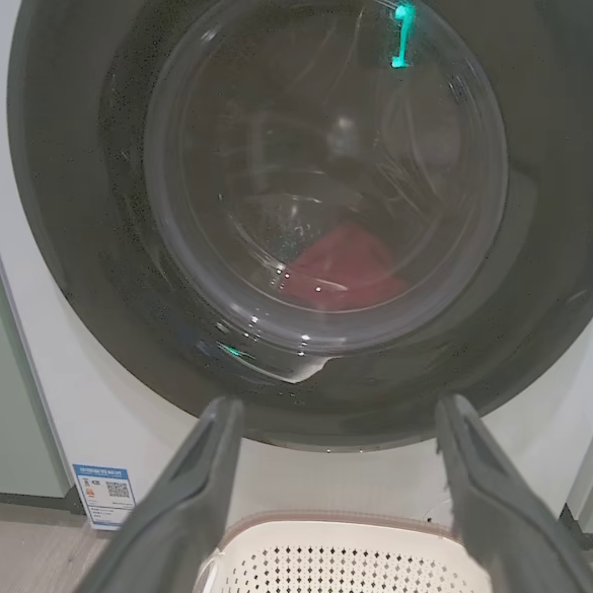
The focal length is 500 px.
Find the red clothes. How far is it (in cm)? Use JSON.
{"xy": [339, 268], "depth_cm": 47.2}
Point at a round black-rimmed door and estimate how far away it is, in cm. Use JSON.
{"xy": [335, 212], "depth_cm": 44.4}
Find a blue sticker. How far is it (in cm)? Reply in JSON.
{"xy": [105, 495], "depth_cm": 62.1}
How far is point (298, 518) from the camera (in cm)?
54.7
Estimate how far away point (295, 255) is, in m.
0.471
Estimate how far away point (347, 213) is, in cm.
44.4
